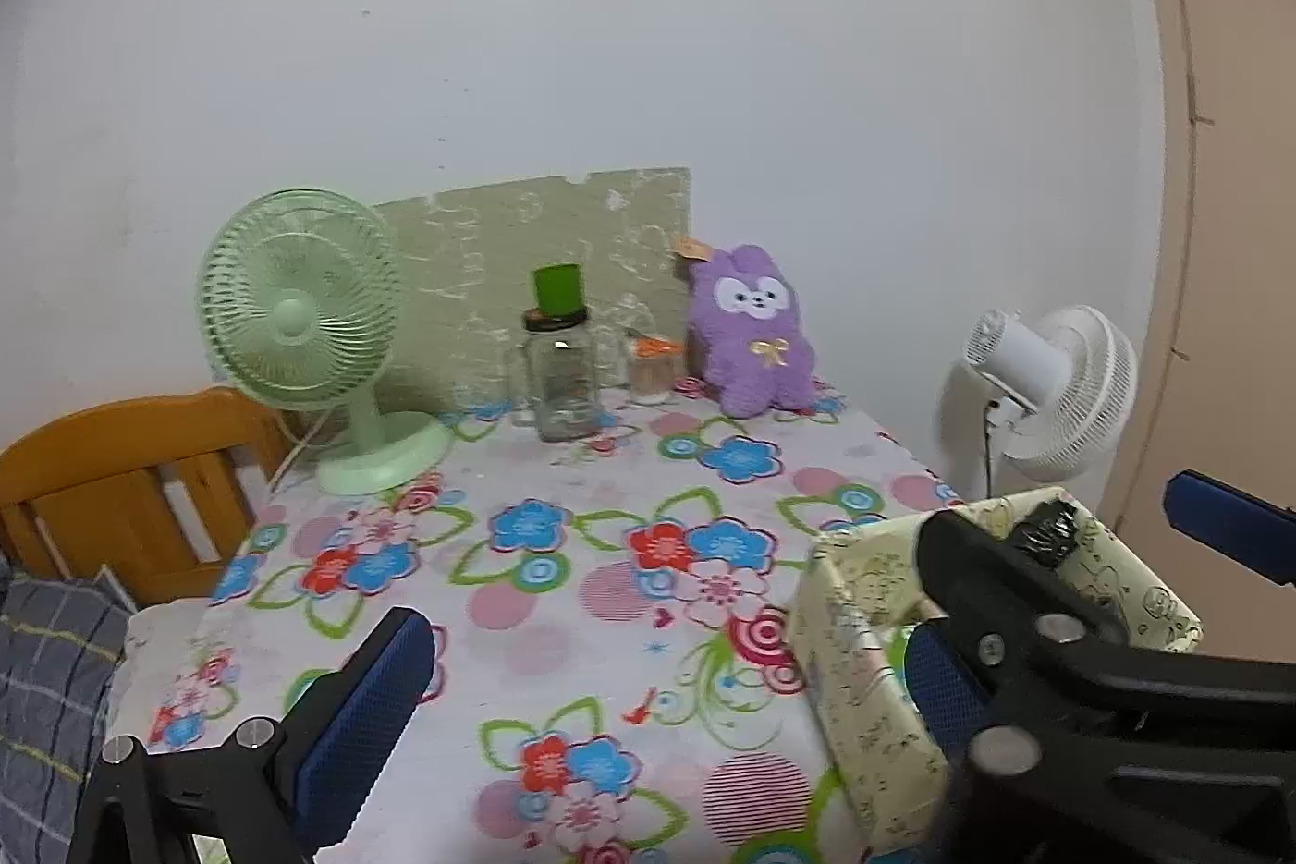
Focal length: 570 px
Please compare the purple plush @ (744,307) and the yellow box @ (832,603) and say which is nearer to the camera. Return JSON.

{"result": "yellow box"}

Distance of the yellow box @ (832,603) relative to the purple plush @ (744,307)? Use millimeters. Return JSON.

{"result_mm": 460}

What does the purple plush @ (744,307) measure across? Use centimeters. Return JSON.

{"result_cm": 11.9}

